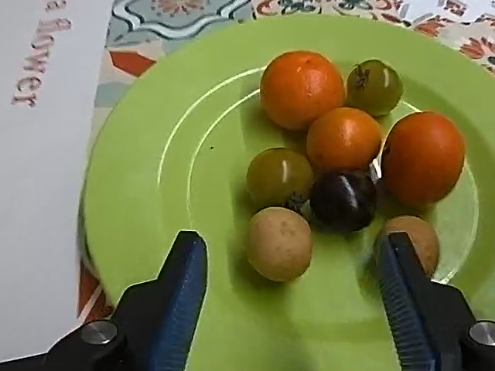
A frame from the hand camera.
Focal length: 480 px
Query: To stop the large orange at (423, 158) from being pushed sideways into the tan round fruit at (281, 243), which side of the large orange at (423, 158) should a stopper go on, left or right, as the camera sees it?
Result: left
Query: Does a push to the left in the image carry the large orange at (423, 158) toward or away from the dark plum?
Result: toward
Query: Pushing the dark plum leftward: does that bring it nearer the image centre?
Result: yes
